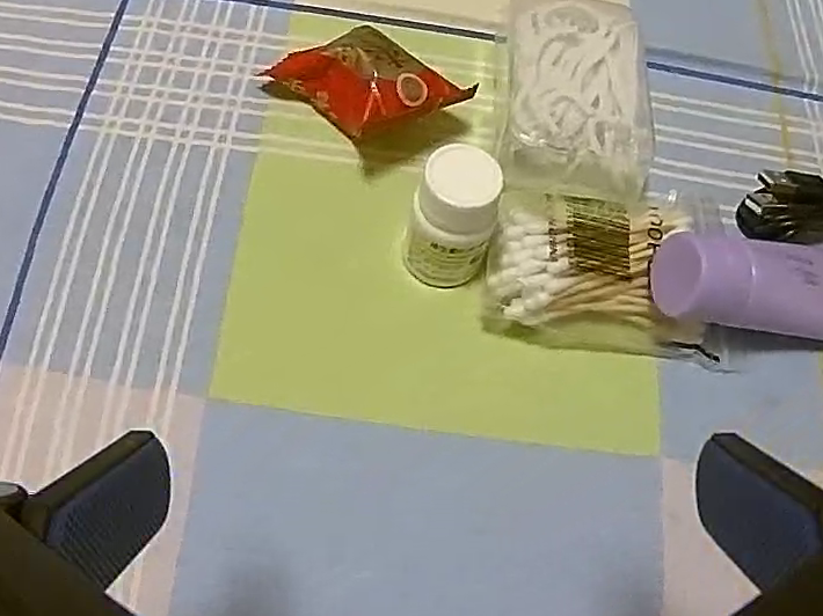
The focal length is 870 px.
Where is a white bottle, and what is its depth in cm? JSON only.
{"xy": [459, 195], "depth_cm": 25.9}
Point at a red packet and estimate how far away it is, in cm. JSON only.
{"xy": [363, 80], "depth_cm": 30.0}
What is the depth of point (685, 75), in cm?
36.2
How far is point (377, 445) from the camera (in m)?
0.263
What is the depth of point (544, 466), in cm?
26.6
